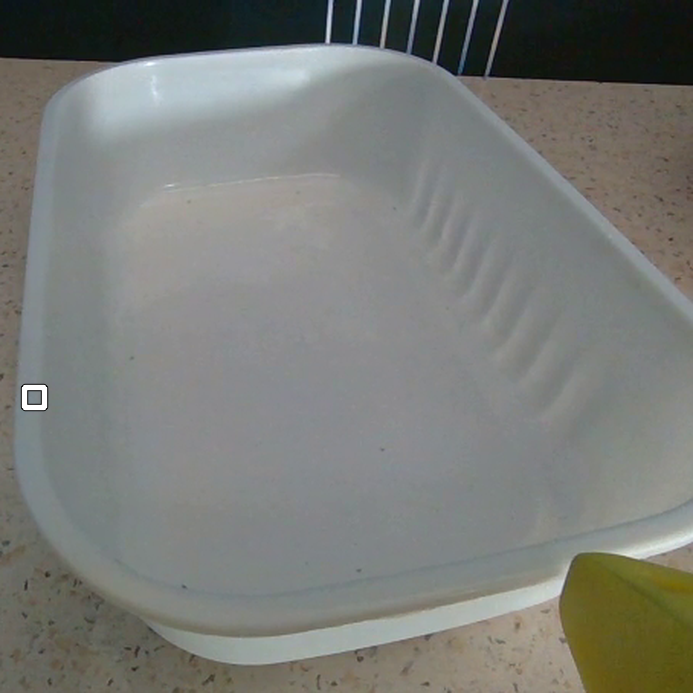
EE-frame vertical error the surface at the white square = Up 1.0 cm.
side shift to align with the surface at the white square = Left 5.0 cm.
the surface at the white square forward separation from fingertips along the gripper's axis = 4.1 cm.
